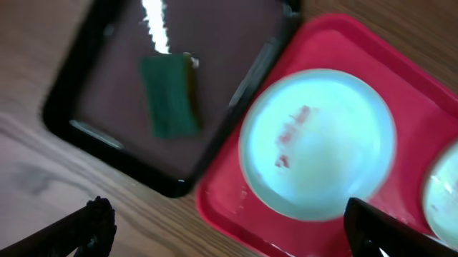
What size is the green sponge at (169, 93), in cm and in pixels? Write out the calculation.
Physical size ≈ 9.1 cm
Edges: (164, 55), (175, 137)
Size in the image = √((175 − 164)² + (137 − 55)²) = 83 px
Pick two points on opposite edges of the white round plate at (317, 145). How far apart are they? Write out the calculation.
Physical size ≈ 18.9 cm
Edges: (250, 187), (382, 100)
Size in the image = √((382 − 250)² + (187 − 100)²) = 158 px
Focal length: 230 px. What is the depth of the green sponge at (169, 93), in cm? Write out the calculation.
Depth = focal length × physical size ÷ size in the image = 230 × 9.1 ÷ 83 = 25.2 cm
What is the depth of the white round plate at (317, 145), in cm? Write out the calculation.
Depth = focal length × physical size ÷ size in the image = 230 × 18.9 ÷ 158 = 27.5 cm
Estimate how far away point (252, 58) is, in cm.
27.8
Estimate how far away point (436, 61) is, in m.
0.284
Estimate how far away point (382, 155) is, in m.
0.289
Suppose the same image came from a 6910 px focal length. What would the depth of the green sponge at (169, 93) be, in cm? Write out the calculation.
Depth = focal length × physical size ÷ size in the image = 6910 × 9.1 ÷ 83 = 757.6 cm
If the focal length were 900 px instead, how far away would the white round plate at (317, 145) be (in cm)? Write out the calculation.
Depth = focal length × physical size ÷ size in the image = 900 × 18.9 ÷ 158 = 107.7 cm
